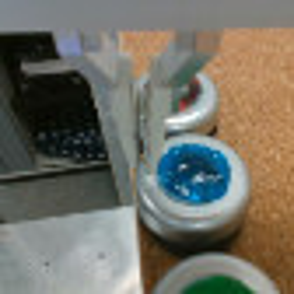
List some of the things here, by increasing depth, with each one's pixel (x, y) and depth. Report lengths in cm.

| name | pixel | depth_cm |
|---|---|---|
| silver jar with blue top | [197, 194] | 20.2 |
| silver jar with red top | [194, 106] | 25.3 |
| metal plate | [75, 253] | 69.4 |

